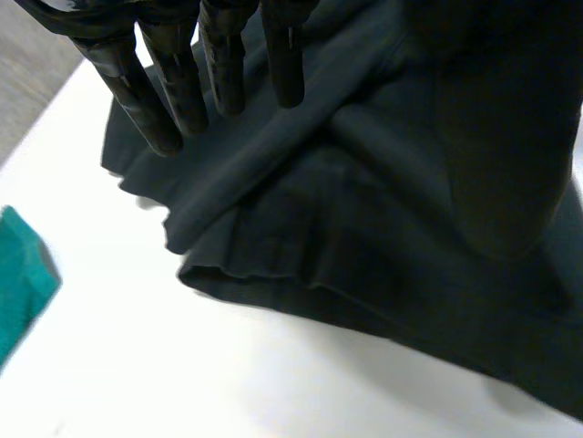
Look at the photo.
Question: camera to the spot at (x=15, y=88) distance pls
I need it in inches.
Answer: 25.9

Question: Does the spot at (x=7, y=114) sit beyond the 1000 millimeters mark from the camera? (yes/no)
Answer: no

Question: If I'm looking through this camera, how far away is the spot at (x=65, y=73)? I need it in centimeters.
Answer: 70.9

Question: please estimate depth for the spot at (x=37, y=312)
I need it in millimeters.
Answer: 352

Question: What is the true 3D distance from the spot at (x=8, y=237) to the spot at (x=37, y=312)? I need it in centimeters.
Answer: 15.9

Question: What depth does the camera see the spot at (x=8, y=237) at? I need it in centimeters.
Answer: 44.8

